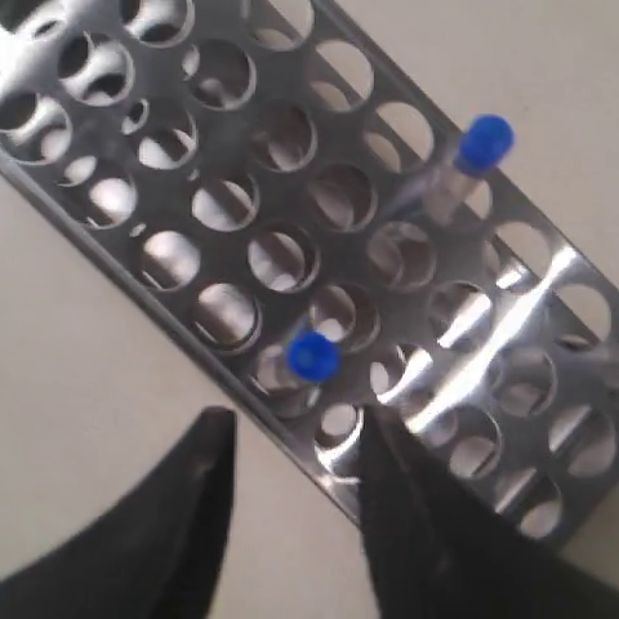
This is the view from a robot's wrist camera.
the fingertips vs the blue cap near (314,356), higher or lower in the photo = Lower.
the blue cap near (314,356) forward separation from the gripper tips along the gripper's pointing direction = 39 millimeters.
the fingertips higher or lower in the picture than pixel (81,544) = Higher.
